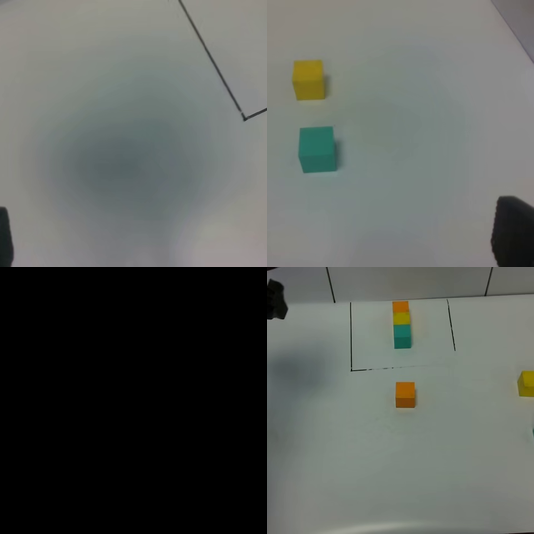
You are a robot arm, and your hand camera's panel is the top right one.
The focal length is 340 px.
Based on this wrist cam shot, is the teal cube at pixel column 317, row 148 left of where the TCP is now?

Yes

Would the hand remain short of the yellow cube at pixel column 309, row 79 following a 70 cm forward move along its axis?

No

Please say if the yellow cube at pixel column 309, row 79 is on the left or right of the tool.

Left, judging by the image.

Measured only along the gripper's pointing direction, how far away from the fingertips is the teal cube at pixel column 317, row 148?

Approx. 9.5 in.

